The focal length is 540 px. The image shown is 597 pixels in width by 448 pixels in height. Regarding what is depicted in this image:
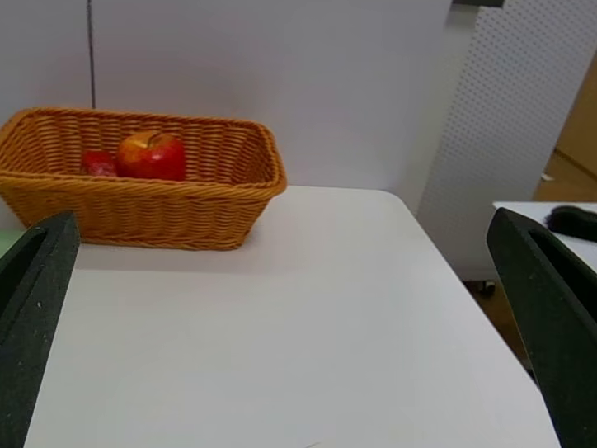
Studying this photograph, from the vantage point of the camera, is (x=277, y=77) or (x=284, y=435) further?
(x=277, y=77)

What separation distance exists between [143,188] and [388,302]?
0.255 m

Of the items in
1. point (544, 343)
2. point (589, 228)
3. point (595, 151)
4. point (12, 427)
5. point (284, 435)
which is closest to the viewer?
point (12, 427)

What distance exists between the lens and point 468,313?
53.5cm

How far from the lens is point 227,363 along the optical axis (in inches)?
16.21

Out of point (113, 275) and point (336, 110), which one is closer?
point (113, 275)

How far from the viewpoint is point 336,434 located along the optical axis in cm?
37.1

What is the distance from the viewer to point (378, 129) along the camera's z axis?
70.9cm

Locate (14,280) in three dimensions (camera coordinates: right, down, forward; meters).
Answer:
(-0.053, 0.010, 0.095)

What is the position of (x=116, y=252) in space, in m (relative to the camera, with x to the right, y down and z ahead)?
(-0.183, 0.028, 0.522)

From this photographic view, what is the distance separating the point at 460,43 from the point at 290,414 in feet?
1.729

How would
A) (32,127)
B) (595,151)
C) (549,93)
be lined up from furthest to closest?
1. (595,151)
2. (549,93)
3. (32,127)

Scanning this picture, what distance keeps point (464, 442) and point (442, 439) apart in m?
0.016

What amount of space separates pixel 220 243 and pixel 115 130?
0.640ft

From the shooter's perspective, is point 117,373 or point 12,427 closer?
point 12,427

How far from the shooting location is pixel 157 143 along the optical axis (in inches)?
22.31

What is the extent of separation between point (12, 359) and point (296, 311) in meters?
0.411

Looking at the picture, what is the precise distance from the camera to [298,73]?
649 millimetres

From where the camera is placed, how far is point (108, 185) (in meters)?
0.460

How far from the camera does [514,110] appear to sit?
1606mm

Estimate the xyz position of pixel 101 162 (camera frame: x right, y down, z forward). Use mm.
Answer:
(-209, -65, 552)

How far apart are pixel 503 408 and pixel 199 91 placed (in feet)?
1.495

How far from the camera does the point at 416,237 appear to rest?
0.664 metres
